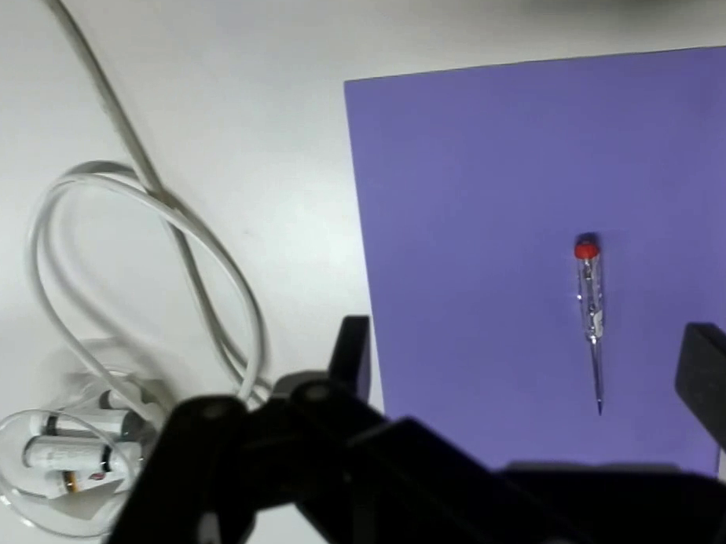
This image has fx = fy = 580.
Q: Looking at this photo, what's the depth of the surface at (240, 248)?
A. 64.5 cm
B. 43.8 cm
A: B
Q: Which is closer to the camera if you compare the surface at (27, 494) and the mat at pixel (464, 209)?
A. the mat at pixel (464, 209)
B. the surface at (27, 494)
A: A
Q: Estimate the distance from the camera to the surface at (519, 430).
A. 44.2 cm
B. 22.4 cm
A: A
Q: From the viewpoint of this shot, is the surface at (530, 444) under 95 cm away?
A. No
B. Yes
A: B
Q: Estimate the distance from the camera to the surface at (280, 400).
A. 22.0 cm
B. 12.0 cm
A: B
Q: Work out how far the surface at (616, 341) is from the camera's viewpoint.
A. 9.6 cm
B. 40.3 cm
C. 19.7 cm
A: B
